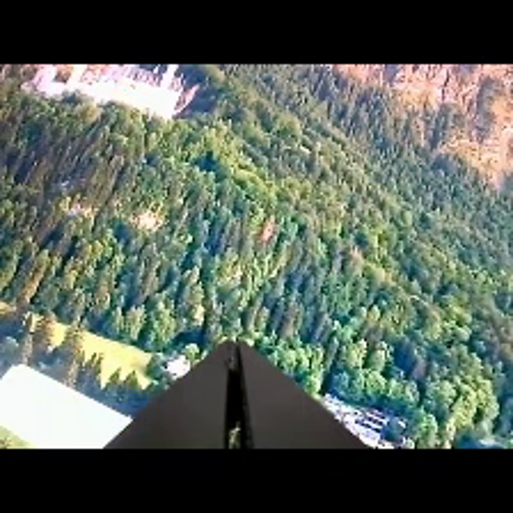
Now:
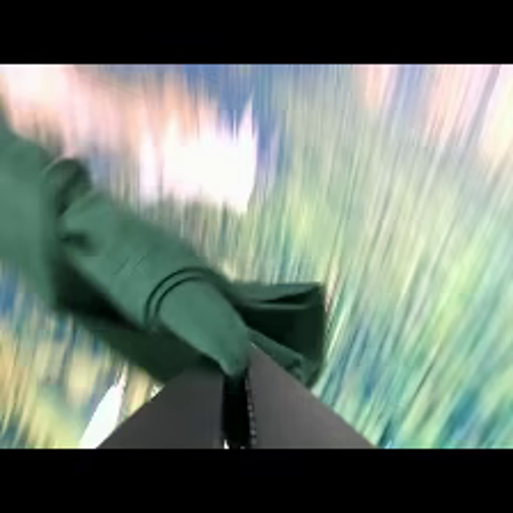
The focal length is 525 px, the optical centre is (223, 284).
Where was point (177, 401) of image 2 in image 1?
on the gripper
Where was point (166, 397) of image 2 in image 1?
on the gripper
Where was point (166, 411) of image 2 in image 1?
on the gripper
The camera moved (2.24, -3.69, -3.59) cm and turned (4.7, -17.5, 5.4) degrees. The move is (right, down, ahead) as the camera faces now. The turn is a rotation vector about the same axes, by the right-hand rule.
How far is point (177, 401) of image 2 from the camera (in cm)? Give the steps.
Same point in image 1: it moves with the camera, so can't triangulate
Estimated depth ~ 14.0 cm
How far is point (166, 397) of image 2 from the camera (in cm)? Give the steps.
Same point in image 1: it moves with the camera, so can't triangulate
Estimated depth ~ 13.9 cm
